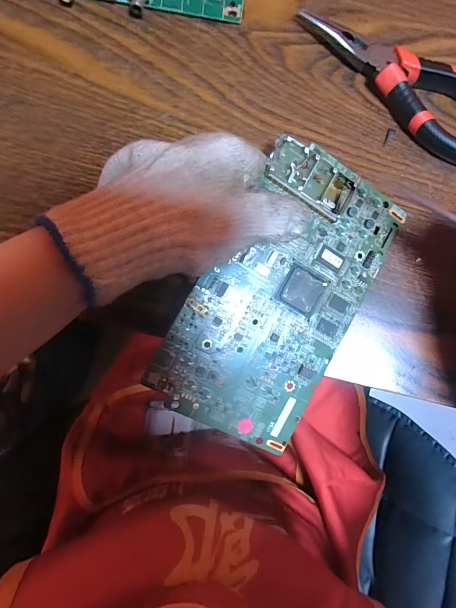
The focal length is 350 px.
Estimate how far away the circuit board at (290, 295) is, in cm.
22.6
